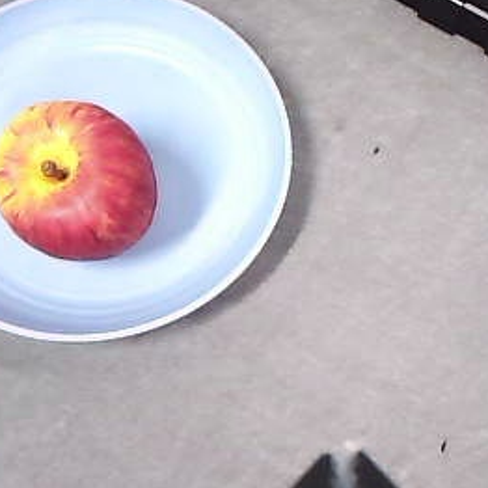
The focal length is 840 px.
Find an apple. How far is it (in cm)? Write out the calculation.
Position in the image: (73, 166)
Edges: (72, 101), (72, 257)
Apparent size = 257 - 101 = 156 px
Physical size ≈ 7.1 cm
Depth = focal length * physical size / apparent size = 840 * 7.1 / 156 = 38.2 cm
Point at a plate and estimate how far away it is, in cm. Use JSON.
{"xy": [138, 53], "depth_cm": 46.4}
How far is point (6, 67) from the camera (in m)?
0.45
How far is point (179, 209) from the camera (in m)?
0.44
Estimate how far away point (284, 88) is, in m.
0.47
